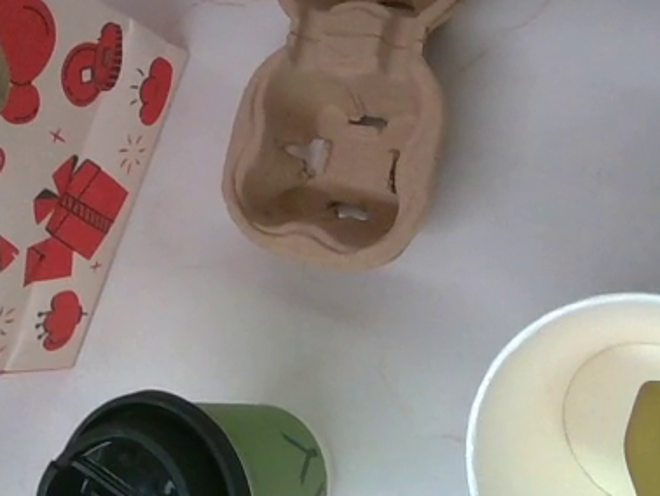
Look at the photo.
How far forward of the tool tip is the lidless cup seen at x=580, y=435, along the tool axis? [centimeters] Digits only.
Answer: 12.3
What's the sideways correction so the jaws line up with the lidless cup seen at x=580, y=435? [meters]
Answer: 0.114 to the right
